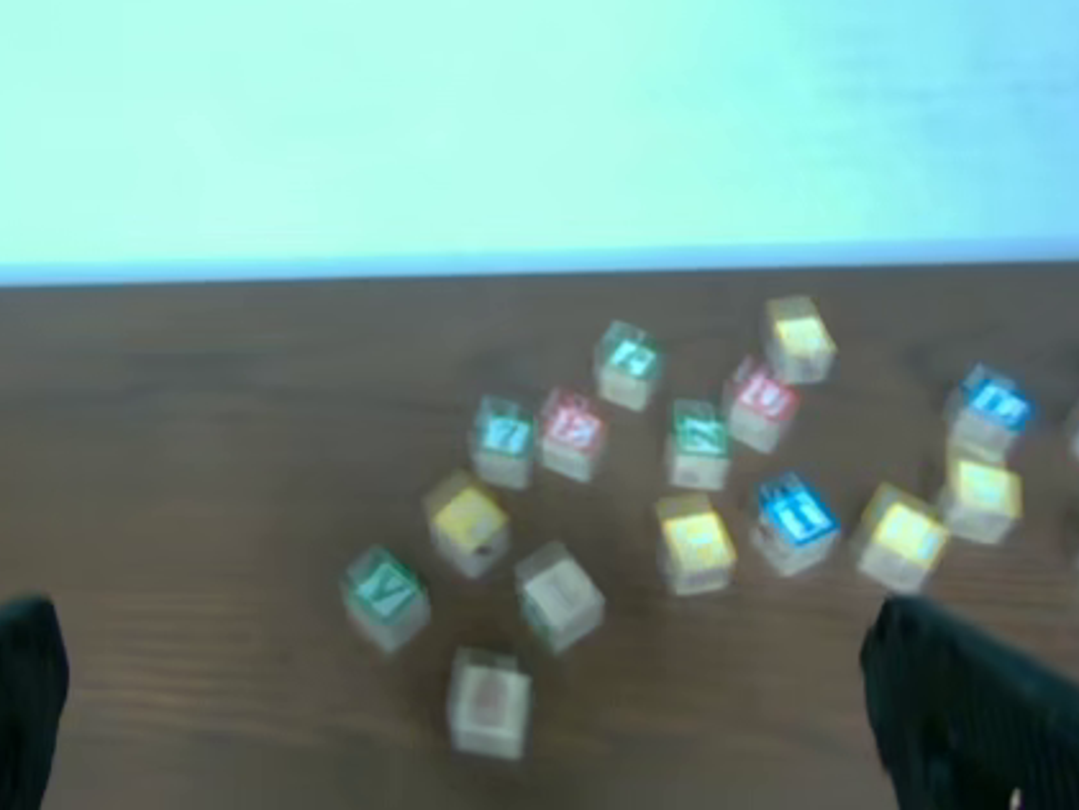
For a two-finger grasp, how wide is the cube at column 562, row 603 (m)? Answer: I'd estimate 0.038 m.
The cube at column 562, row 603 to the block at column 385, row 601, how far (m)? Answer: Around 0.090 m, point to point.
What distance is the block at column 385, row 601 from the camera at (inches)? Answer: Roughly 16.7 in.
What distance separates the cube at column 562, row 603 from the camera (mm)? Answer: That's 417 mm.
